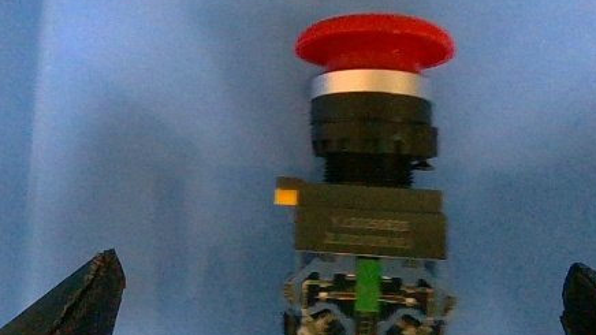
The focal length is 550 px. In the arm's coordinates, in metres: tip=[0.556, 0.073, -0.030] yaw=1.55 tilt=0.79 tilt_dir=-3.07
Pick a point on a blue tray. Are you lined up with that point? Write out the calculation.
Blue tray: at (12, 151)
Where the gripper would land if lowered straight down: (330, 261)
Error right in the image ≈ -0.086 m
Error up in the image ≈ 0.029 m
Image right, in the arm's axes = (cos(yaw), sin(yaw)) = (cos(1.55), sin(1.55)) = (0.021, 1.000)
Image up, in the arm's axes = (-sin(yaw), cos(yaw)) = (-1.000, 0.021)
Move = error right · image right + error up · image up = -0.086 · (0.021, 1.000) + 0.029 · (-1.000, 0.021) = (-0.031, -0.085) m
Goal = tip + move = (0.556, 0.073) + (-0.031, -0.085) = (0.525, -0.012) m
Length of the move = √((-0.031)² + (-0.085)²) = 0.090 m
Lined up (within 0.02 m)? 0.090 ≥ 0.02, so no
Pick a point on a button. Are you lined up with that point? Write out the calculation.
Button: at (369, 204)
Where the gripper would land if lowered straight down: (330, 261)
Error right in the image ≈ 0.009 m
Error up in the image ≈ 0.011 m
Image right, in the arm's axes = (cos(yaw), sin(yaw)) = (cos(1.55), sin(1.55)) = (0.021, 1.000)
Image up, in the arm's axes = (-sin(yaw), cos(yaw)) = (-1.000, 0.021)
Move = error right · image right + error up · image up = 0.009 · (0.021, 1.000) + 0.011 · (-1.000, 0.021) = (-0.011, 0.009) m
Goal = tip + move = (0.556, 0.073) + (-0.011, 0.009) = (0.545, 0.082) m
Length of the move = √((-0.011)² + 0.009²) = 0.014 m
Lined up (within 0.02 m)? 0.014 < 0.02, so yes
